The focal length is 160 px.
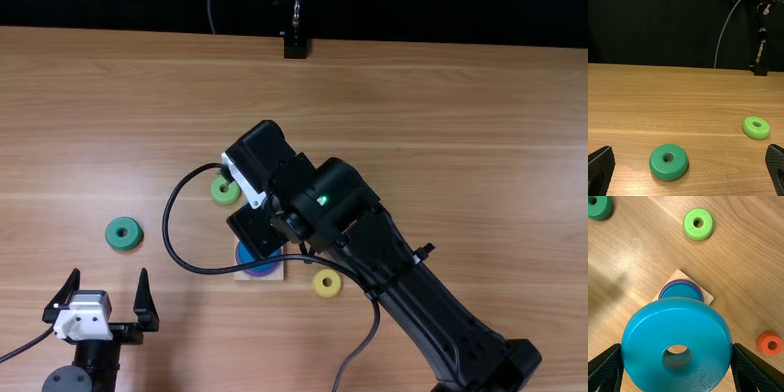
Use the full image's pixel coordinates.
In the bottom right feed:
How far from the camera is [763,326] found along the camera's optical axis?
30.9cm

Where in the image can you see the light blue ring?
(679, 325)

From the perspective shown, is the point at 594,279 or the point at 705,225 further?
the point at 594,279

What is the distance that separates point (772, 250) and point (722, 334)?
0.894 ft

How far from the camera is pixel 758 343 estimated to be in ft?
0.99

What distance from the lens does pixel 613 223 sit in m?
0.29

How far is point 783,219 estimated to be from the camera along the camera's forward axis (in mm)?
290

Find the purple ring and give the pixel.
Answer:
[680,281]

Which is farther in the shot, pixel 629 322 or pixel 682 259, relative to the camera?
pixel 682 259

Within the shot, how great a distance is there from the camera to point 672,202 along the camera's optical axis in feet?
0.94

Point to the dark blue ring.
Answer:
[682,292]

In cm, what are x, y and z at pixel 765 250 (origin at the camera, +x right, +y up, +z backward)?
(14.3, 8.0, -29.5)

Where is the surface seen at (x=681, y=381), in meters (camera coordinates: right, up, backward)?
(-0.003, -0.047, -0.085)

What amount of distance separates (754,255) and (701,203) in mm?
134

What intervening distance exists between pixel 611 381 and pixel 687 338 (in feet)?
0.15

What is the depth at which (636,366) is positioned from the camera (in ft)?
0.27

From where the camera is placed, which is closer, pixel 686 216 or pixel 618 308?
pixel 686 216

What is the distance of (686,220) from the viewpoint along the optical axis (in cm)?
27.0

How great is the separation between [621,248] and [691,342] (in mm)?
269

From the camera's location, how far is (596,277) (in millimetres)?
296
